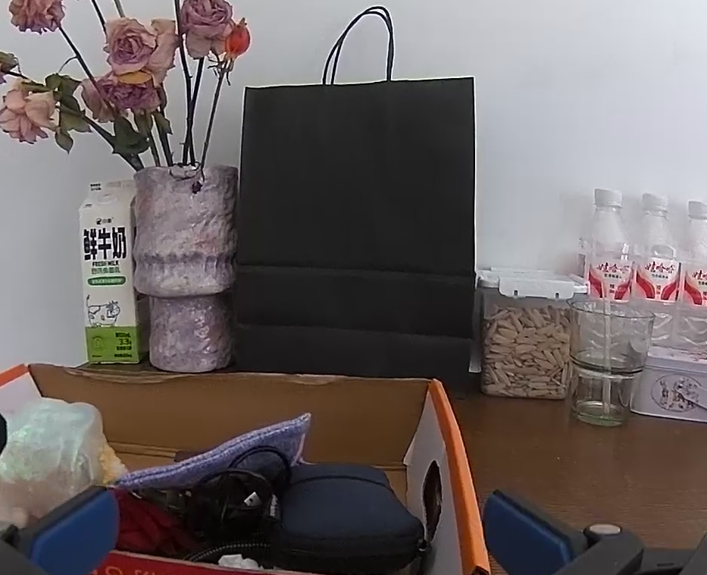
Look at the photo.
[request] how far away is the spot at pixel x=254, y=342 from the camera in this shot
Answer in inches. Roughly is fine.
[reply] Roughly 24in.
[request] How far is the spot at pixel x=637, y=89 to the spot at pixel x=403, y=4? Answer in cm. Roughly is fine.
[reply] It comes to 30cm.
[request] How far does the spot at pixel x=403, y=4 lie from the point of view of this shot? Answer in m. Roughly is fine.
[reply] 0.64m.
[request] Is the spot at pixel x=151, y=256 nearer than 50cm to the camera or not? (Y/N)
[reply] N
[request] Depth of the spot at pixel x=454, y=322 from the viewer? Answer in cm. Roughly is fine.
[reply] Approximately 56cm.
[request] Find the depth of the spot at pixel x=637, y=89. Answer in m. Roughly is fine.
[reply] It's 0.60m away.
